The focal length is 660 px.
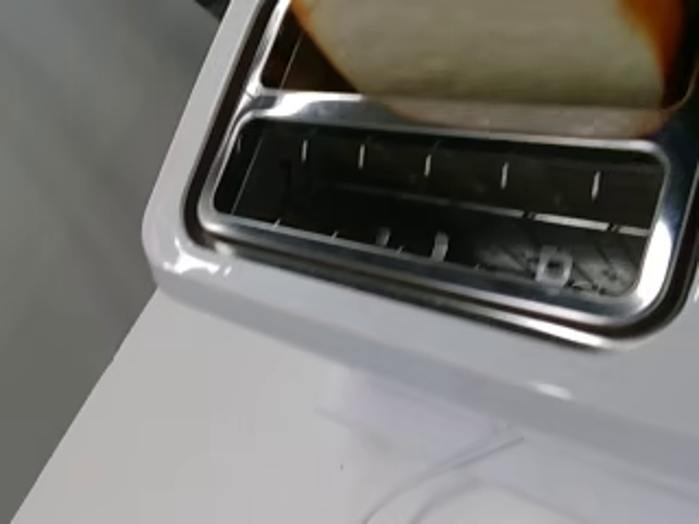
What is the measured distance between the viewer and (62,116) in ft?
3.034

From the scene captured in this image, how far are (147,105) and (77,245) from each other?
0.259 meters

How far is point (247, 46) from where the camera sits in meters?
0.239

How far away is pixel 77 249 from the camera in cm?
93.9

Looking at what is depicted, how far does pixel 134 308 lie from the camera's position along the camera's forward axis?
3.345ft

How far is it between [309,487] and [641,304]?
0.311 metres

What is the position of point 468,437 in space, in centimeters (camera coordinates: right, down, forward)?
(6.4, 9.8, 36.9)

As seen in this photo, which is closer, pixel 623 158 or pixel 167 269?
pixel 623 158

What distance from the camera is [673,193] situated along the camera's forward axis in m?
0.151

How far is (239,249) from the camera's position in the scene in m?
0.210

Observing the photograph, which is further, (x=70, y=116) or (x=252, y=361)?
(x=70, y=116)

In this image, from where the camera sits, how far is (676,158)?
153mm

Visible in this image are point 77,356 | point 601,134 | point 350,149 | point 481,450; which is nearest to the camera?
point 601,134

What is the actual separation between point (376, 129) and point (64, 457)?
0.465m

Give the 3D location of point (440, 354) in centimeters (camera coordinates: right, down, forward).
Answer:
(2.2, 2.3, 16.5)

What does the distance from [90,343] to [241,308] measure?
827mm

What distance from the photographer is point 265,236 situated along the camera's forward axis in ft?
0.677

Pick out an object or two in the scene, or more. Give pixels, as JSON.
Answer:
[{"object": "bread", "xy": [479, 51]}]
